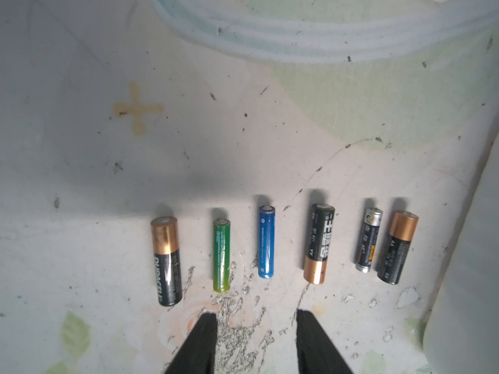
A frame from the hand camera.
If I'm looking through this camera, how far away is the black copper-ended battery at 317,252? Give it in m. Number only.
0.142

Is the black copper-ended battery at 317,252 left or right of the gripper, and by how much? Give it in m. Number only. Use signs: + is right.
0.038

